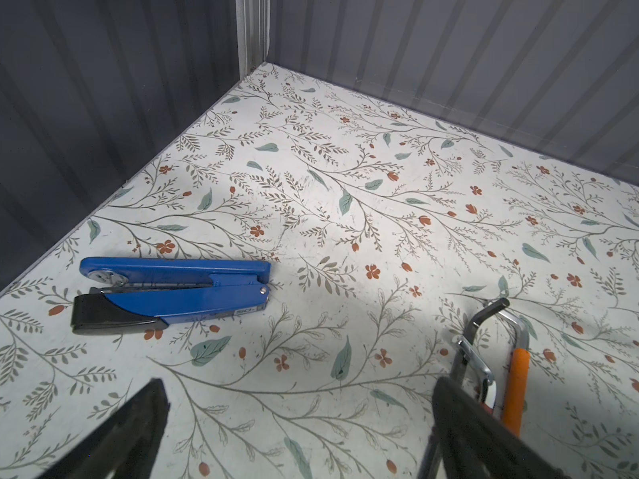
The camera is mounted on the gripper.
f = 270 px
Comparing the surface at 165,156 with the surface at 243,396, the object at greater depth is the surface at 165,156.
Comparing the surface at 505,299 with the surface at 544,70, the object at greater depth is the surface at 544,70.
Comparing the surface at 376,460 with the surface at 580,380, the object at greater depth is the surface at 580,380.
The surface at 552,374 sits 25.9 cm from the camera.
